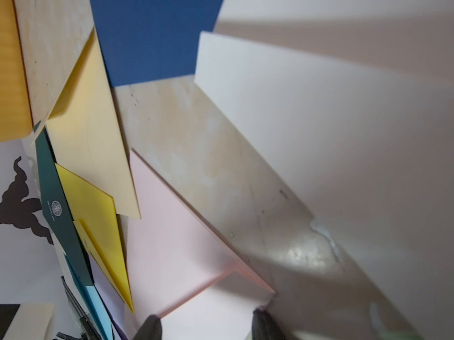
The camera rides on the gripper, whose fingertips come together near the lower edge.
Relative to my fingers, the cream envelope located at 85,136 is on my left.
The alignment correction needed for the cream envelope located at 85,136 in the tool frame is 108 mm to the left and 42 mm up.
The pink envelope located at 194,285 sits 37 mm from the gripper's fingertips.
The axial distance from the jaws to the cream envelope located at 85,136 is 136 mm.
